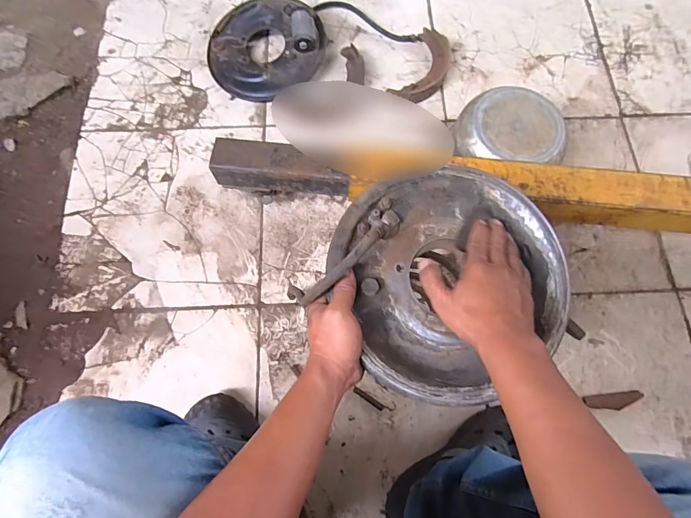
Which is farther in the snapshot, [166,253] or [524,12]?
[524,12]

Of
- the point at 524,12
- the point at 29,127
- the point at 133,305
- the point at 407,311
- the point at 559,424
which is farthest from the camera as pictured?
the point at 524,12

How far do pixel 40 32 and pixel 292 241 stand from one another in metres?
0.788

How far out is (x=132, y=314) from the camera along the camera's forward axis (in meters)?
0.742

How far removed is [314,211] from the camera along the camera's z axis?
0.806 meters

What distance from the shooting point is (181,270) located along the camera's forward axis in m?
0.769

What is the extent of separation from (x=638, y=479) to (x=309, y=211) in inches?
25.67

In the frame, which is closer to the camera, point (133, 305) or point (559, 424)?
point (559, 424)

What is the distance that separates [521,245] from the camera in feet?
1.552

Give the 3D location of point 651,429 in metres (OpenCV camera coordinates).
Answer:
(0.524, 0.293, 0.676)

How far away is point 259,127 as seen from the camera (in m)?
0.873

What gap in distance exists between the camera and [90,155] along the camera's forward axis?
2.778ft

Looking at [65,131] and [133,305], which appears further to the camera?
[65,131]

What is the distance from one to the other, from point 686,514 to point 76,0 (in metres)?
1.387

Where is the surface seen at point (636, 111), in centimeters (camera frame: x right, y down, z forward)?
(64.9, -33.0, 88.1)

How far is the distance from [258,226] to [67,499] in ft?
1.912

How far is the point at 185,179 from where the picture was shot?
83.4 cm

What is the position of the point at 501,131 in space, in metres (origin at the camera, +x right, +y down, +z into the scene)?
(0.286, -0.234, 0.725)

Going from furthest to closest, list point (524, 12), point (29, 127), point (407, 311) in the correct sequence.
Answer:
point (524, 12)
point (29, 127)
point (407, 311)

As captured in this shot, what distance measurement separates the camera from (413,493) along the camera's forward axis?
567 mm

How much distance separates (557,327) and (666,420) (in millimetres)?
463

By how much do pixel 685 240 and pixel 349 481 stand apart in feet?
2.643

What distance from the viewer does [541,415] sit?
30.5 centimetres
